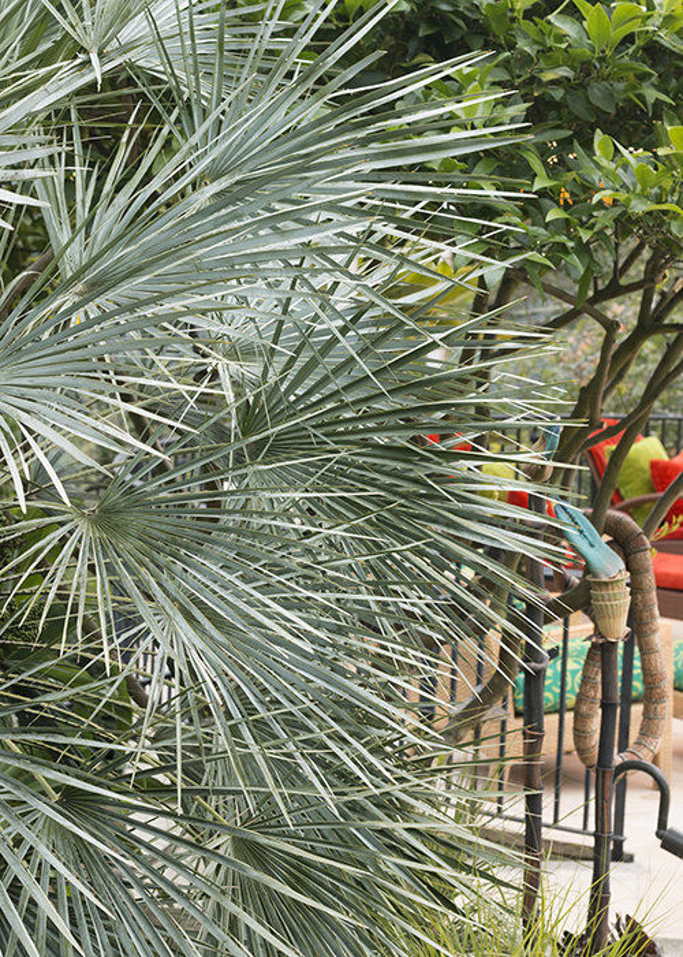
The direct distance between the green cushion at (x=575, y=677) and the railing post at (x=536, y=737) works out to 1.86 m.
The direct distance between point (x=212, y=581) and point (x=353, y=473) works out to 0.40 m.
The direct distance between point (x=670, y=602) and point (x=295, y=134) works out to 3.76 m.
